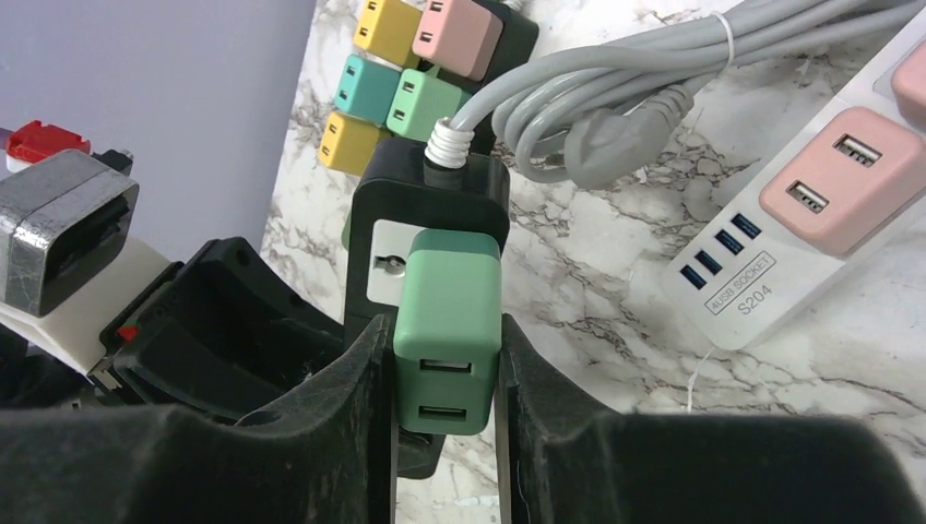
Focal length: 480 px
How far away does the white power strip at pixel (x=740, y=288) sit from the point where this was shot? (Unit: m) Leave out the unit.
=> 0.20
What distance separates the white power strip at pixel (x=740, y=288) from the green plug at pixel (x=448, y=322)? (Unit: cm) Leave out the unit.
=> 15
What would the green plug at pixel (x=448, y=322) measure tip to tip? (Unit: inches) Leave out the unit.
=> 2
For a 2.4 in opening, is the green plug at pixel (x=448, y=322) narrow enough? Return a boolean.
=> true
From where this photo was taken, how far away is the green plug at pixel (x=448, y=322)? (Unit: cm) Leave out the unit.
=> 11
